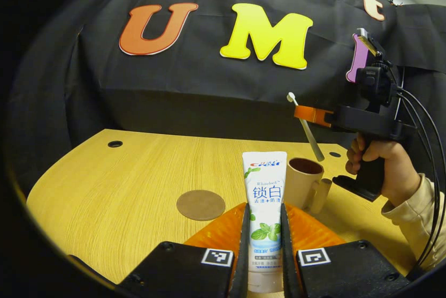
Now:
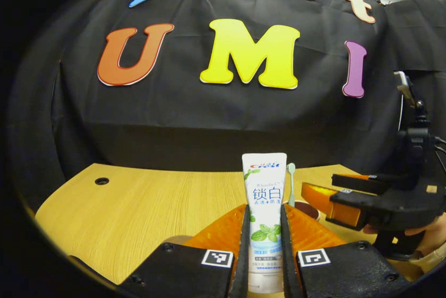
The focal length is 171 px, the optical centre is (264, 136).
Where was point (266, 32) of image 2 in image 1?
[282, 18]
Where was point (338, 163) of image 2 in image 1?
[337, 143]
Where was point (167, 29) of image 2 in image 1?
[191, 8]
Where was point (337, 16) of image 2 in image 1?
[349, 11]
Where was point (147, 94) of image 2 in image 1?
[169, 63]
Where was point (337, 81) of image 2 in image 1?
[342, 67]
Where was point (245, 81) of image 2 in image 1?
[260, 58]
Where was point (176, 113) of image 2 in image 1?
[195, 83]
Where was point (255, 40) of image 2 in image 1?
[273, 24]
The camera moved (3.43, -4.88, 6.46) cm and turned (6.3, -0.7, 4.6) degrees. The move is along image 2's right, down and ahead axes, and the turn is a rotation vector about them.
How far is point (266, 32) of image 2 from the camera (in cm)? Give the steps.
Same point in image 1: (282, 18)
Lens distortion: too large to triangulate
Depth ≈ 53.1 cm
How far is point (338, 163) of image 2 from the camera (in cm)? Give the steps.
Same point in image 1: (337, 143)
Lens distortion: too large to triangulate
Depth ≈ 74.5 cm
